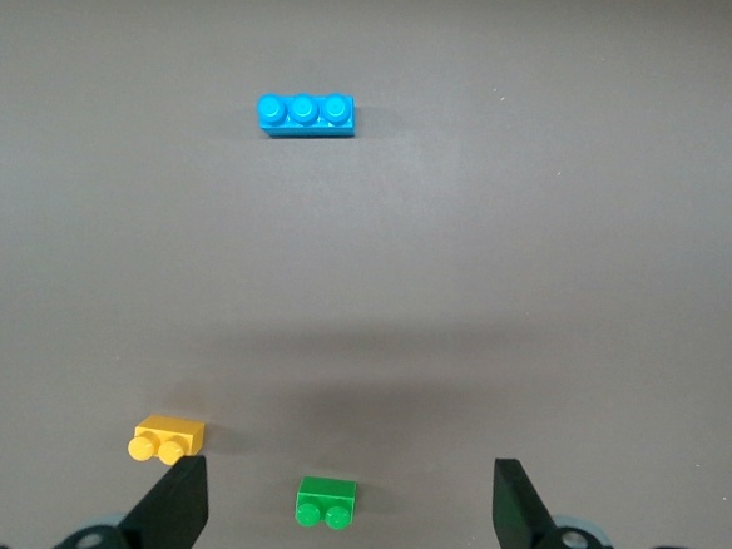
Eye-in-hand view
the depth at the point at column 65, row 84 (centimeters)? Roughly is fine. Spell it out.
Fifty-three centimetres.
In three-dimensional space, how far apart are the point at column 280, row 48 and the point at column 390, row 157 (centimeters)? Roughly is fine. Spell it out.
Sixteen centimetres.
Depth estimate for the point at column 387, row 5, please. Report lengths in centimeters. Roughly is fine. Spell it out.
Fifty-two centimetres.
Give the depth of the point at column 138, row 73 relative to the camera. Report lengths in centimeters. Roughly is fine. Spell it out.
Fifty-three centimetres.
